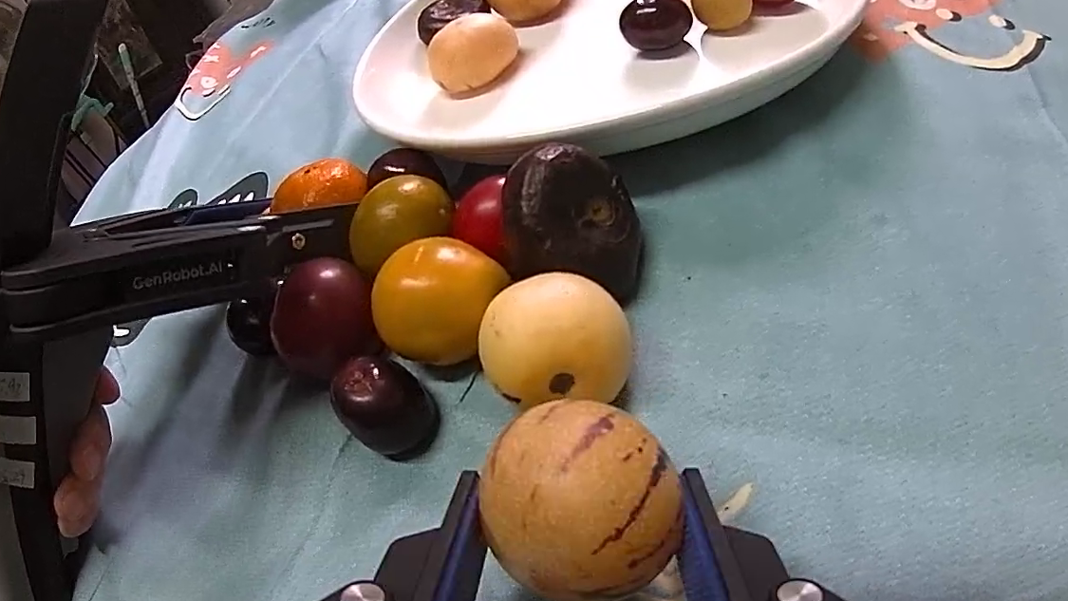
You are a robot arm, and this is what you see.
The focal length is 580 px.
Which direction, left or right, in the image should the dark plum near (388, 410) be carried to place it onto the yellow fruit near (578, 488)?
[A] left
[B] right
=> B
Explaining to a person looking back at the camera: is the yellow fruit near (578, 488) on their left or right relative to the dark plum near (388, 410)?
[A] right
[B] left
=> B
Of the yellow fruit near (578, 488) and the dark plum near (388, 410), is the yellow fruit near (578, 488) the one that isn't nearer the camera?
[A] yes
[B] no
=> B
